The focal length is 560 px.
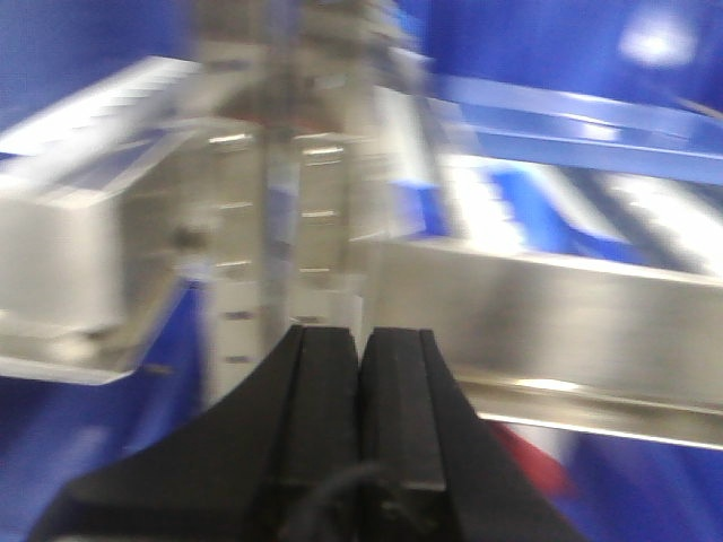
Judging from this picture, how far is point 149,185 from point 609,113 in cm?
53.0

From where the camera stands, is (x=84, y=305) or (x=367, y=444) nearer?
(x=367, y=444)

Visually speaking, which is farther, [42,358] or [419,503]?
[42,358]

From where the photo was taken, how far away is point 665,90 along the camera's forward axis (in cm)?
68.2

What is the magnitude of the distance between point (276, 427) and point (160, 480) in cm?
1.8

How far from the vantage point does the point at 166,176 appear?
33.2 cm

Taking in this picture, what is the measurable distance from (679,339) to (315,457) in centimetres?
24.5

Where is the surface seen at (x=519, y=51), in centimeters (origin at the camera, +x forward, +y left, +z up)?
(65.4, -20.0, 22.8)

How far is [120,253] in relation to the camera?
0.885 feet

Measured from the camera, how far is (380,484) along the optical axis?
69mm

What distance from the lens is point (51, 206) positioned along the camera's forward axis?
0.24 m

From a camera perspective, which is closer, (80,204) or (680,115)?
(80,204)

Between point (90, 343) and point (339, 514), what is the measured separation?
0.24 meters

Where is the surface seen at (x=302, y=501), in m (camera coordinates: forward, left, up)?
(0.068, 0.005, -0.031)

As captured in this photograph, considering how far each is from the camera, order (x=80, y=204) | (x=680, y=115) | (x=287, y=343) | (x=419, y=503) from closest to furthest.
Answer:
(x=419, y=503), (x=287, y=343), (x=80, y=204), (x=680, y=115)

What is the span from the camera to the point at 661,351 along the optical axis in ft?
0.87

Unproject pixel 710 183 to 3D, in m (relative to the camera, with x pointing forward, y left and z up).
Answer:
(0.498, -0.321, 0.056)

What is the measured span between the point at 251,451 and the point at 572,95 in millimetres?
711

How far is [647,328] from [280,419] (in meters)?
0.23

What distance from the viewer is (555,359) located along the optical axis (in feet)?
0.87

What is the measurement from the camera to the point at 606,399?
275 millimetres

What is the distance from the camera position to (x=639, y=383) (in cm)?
27.2

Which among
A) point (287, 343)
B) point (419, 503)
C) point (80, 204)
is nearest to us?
point (419, 503)
